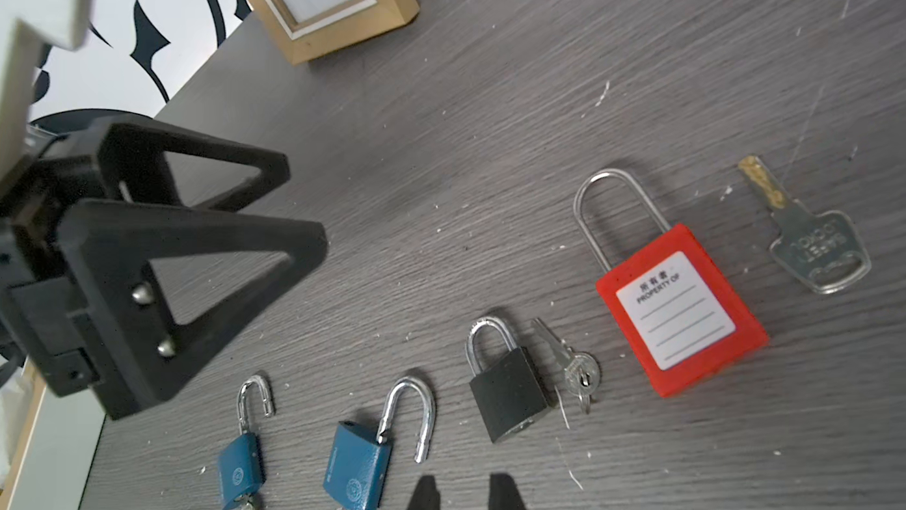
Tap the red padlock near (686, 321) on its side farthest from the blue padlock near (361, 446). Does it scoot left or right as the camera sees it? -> left
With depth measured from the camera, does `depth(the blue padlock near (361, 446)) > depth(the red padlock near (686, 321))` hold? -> yes
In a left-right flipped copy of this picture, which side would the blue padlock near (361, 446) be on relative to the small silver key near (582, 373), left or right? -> right
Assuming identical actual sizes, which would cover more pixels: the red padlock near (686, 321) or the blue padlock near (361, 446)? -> the red padlock
